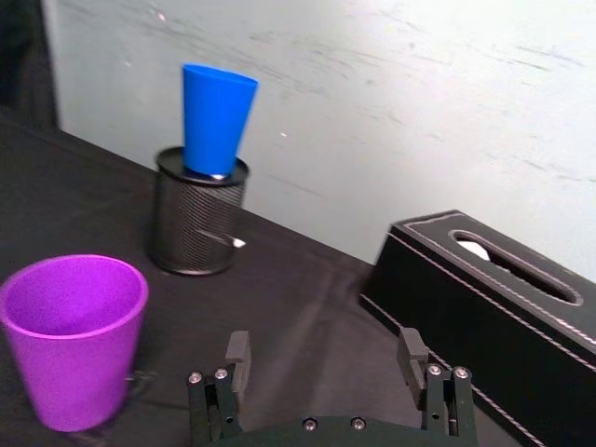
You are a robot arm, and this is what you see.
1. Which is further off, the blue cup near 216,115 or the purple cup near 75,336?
The blue cup is deeper.
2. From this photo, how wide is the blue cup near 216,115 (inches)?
That'd be about 2.0 in.
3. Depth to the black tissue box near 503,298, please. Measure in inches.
Its depth is about 10.2 in.
